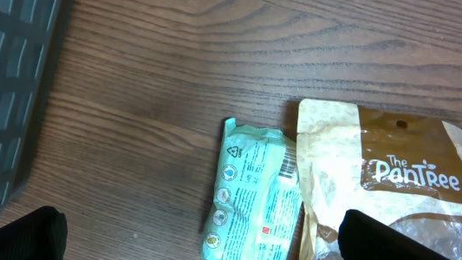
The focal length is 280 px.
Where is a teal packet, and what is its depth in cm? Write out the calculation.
Position in the image: (252, 219)
Opposite edges: (215, 193), (298, 209)
Size in pixels = √((298 - 215)² + (209 - 193)²) = 85 px
True size ≈ 6.9 cm
Distance = focal length · true size / size in pixels = 280 · 6.9 / 85 = 22.7 cm
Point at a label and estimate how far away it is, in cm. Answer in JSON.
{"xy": [412, 161], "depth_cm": 19.6}
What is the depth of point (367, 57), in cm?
23.7
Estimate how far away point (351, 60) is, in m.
0.24
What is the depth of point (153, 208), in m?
0.26
